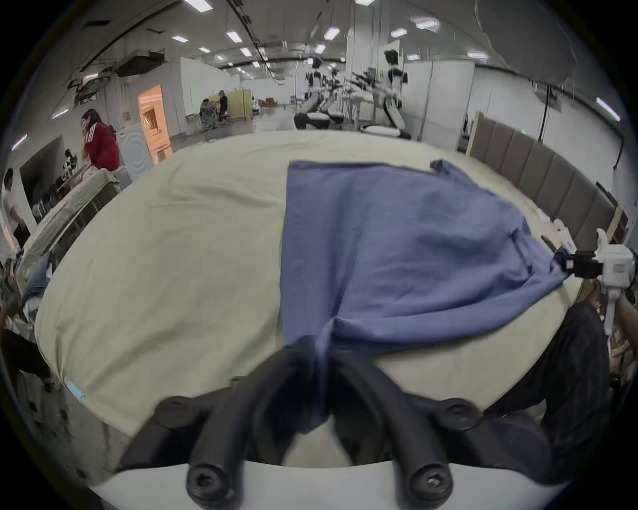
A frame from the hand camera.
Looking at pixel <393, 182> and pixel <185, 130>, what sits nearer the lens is pixel <393, 182>.
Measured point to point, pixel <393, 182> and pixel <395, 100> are 2.686 m apart.
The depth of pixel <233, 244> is 0.228 m.
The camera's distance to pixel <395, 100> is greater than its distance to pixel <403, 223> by 1.645 m.
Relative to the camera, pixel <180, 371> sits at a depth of 0.116 m.
